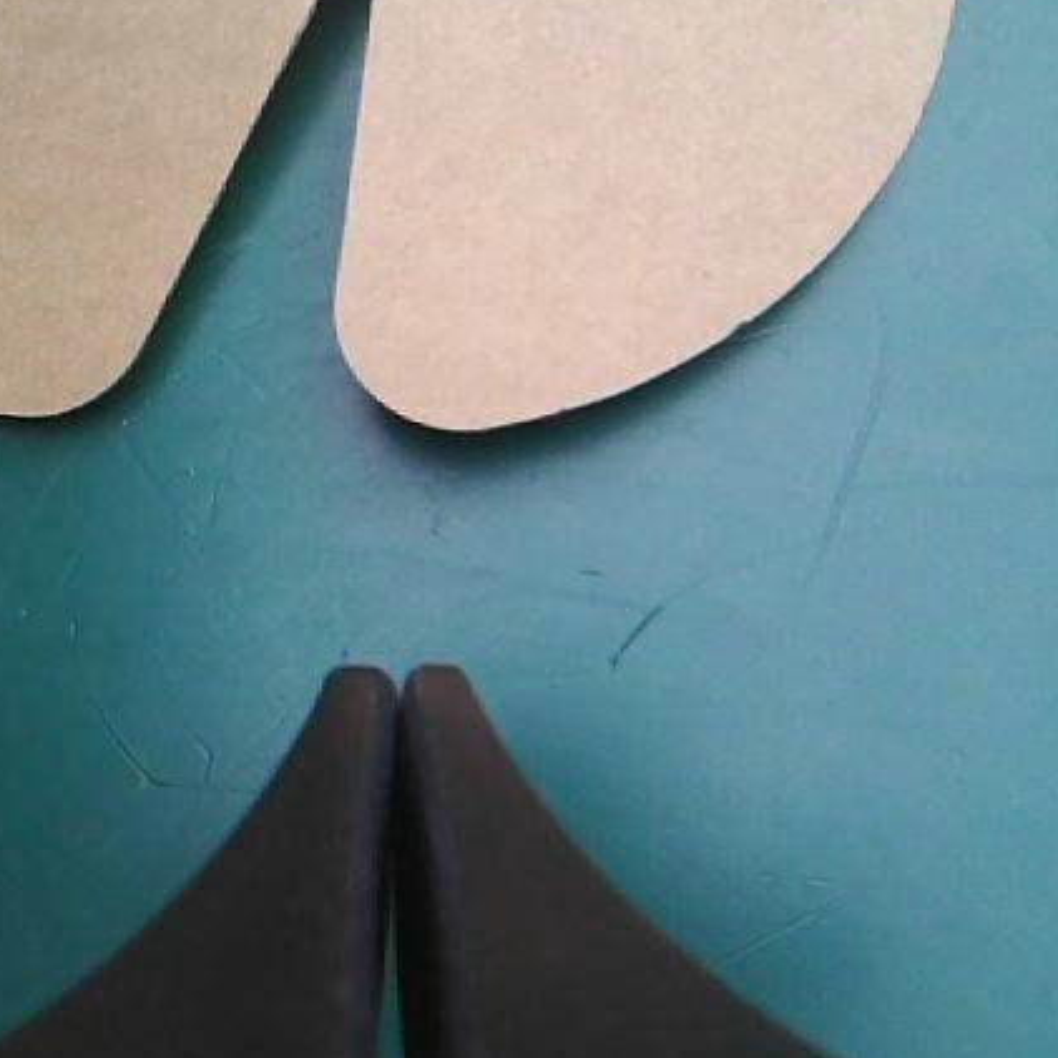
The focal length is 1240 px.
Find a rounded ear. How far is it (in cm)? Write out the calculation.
Pixel: (637, 164)
Edge pixels: (353, 158), (900, 158)
Size in the image = 900 - 353 = 547 px
Physical size ≈ 8.9 cm
Depth = focal length · physical size / size in the image = 1240 · 8.9 / 547 = 20.2 cm
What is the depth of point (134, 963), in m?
0.071
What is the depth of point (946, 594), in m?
0.186
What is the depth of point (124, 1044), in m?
0.062
